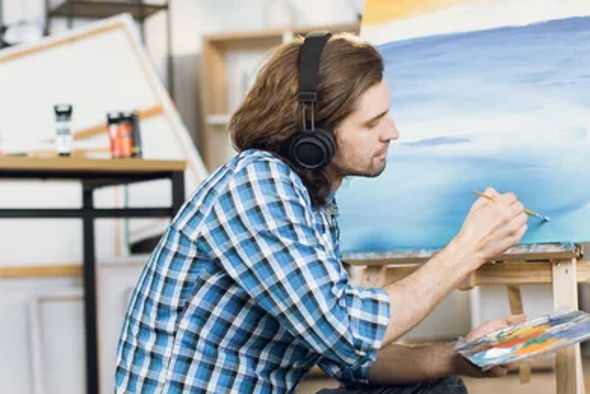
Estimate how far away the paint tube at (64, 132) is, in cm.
321.1
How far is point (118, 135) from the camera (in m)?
3.303
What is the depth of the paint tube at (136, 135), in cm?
334.4
